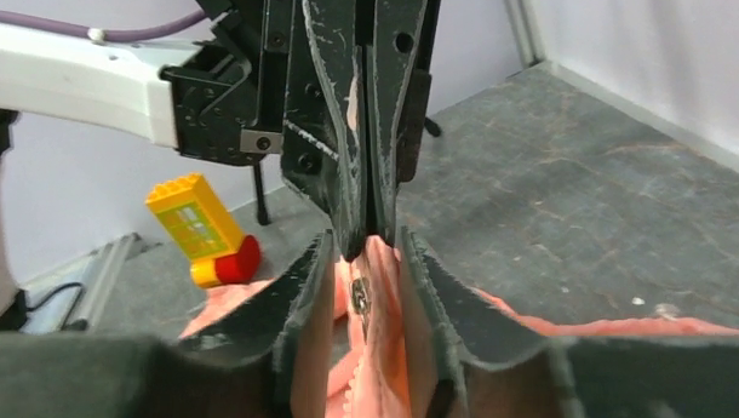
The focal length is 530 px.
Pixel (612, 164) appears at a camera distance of 52.8 cm.
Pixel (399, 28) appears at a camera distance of 19.1 cm.
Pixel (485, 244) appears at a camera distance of 51.1 cm.
